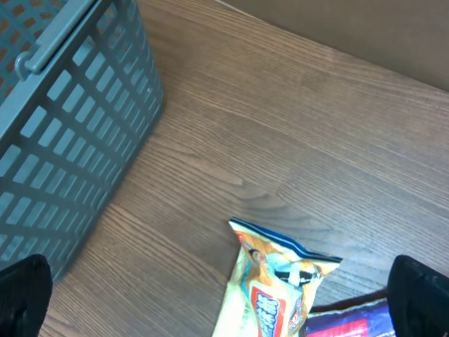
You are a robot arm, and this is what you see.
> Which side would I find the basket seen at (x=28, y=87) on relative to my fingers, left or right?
left
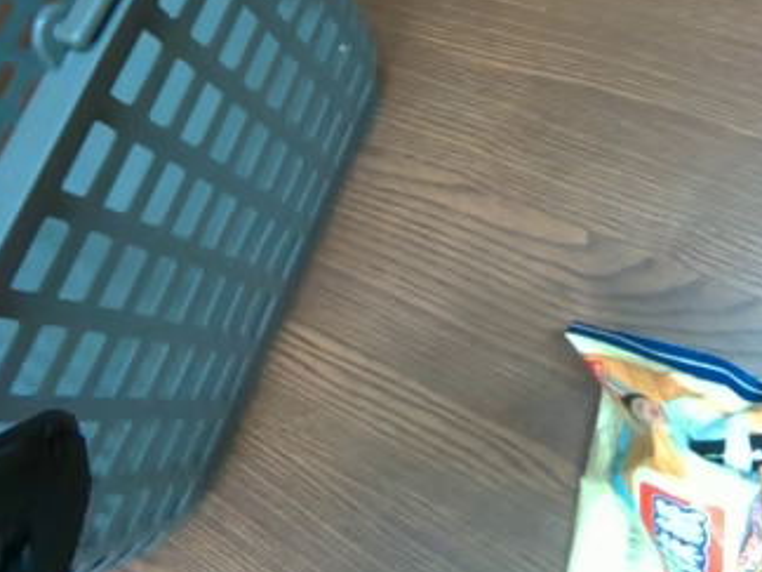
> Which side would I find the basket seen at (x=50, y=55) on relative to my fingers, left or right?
left
